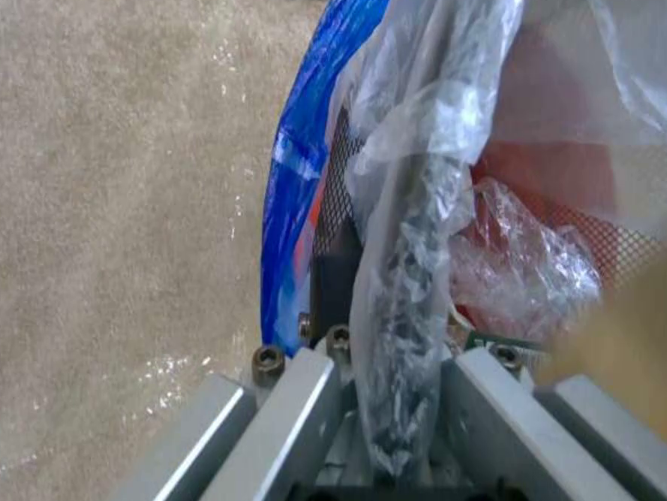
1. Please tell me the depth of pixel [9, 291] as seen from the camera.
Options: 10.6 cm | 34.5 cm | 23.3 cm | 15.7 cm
34.5 cm
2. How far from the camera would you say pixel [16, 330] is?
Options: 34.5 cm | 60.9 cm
34.5 cm
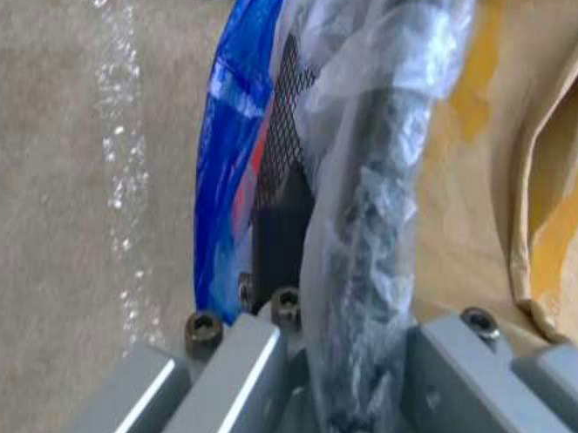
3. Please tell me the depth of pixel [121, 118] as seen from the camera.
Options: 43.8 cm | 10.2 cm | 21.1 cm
43.8 cm
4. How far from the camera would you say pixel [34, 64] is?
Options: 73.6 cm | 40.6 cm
40.6 cm
